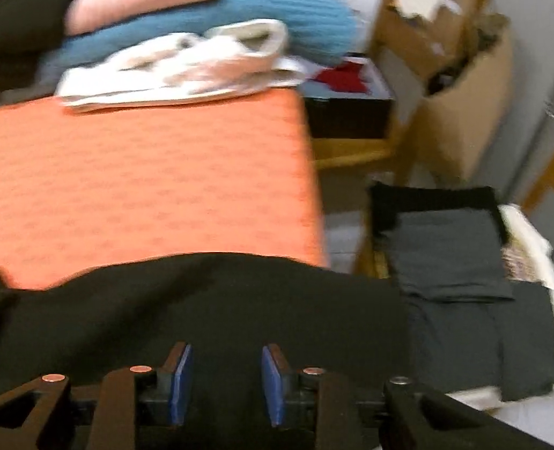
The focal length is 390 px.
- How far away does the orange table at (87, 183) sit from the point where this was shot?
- 14.8 inches, roughly.
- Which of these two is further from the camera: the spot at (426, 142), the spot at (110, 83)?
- The spot at (426, 142).
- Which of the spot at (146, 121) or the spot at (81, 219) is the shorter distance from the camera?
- It's the spot at (81, 219).
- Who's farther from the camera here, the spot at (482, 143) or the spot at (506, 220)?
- Looks like the spot at (482, 143).
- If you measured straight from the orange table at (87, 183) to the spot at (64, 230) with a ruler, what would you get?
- Around 2.5 inches, point to point.
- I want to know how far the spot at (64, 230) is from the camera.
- 13.2 inches from the camera.
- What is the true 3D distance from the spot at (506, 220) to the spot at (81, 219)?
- Looks like 30.3 inches.
